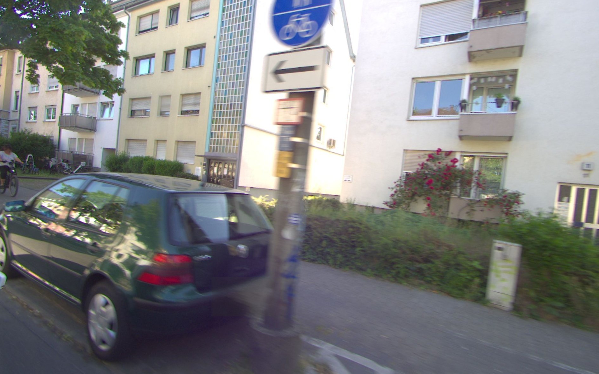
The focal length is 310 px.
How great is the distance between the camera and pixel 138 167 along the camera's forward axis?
19302 mm

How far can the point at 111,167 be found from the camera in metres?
20.7

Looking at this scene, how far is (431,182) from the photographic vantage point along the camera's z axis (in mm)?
10121

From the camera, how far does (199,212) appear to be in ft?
8.42

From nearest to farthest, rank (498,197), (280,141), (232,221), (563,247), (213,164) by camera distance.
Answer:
(280,141) < (232,221) < (563,247) < (498,197) < (213,164)

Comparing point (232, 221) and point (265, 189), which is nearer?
point (232, 221)

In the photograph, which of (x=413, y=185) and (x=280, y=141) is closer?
(x=280, y=141)

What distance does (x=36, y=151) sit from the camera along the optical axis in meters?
26.1

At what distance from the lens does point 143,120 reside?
21197 millimetres

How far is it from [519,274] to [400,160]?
8082 millimetres

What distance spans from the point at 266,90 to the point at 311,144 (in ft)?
1.77

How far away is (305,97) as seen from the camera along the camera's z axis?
2.50 meters

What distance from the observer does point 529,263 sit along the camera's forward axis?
185 inches

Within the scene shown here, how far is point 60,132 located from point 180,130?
647 inches

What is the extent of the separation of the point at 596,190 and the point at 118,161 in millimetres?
23951

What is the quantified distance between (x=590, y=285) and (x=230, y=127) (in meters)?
15.4

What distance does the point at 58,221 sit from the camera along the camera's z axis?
3.08 metres

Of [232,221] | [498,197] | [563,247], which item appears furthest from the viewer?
[498,197]

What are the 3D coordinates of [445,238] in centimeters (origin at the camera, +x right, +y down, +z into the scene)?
(315, 107, 673)

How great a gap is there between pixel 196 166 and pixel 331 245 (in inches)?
548

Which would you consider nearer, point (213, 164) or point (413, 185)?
point (413, 185)

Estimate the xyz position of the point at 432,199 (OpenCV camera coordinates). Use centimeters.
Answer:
(434, 39, 1025)

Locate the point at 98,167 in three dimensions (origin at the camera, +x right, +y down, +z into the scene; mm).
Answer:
(-15394, -1422, 24232)
